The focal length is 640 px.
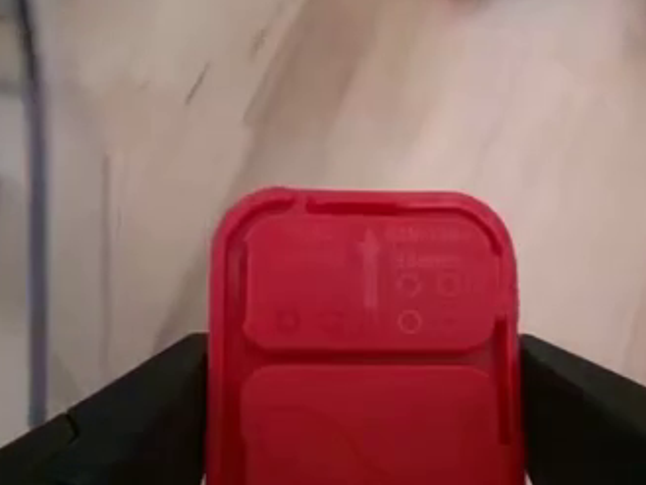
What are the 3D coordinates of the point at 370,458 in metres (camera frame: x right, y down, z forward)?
(0.007, 0.031, 0.091)

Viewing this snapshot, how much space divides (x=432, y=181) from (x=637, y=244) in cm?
6.6

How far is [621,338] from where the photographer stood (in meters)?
0.19

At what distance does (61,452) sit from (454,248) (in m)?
0.06

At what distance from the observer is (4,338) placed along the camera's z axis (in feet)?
0.54

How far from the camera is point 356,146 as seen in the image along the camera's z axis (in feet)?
0.61

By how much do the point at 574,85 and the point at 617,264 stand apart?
57 millimetres

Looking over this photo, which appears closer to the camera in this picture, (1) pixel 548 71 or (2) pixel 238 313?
(2) pixel 238 313

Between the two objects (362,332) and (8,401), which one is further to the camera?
(8,401)

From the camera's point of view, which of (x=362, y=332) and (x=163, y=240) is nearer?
(x=362, y=332)

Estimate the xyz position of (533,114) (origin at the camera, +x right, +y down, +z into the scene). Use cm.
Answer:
(6.4, -3.9, 19.7)

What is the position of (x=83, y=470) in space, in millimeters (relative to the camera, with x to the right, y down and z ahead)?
(-24, 23, 62)

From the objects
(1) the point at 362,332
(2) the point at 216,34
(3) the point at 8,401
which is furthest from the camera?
(2) the point at 216,34

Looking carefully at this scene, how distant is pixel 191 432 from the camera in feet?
0.30

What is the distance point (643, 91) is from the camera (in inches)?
8.04

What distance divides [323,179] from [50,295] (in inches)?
3.20

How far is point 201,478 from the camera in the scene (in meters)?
0.10

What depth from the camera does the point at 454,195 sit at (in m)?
0.10

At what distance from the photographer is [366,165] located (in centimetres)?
18.6

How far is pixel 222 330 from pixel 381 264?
0.084 ft

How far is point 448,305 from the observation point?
0.10 metres

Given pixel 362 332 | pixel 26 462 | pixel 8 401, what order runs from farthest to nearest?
pixel 8 401, pixel 362 332, pixel 26 462

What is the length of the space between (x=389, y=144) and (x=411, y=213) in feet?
0.30
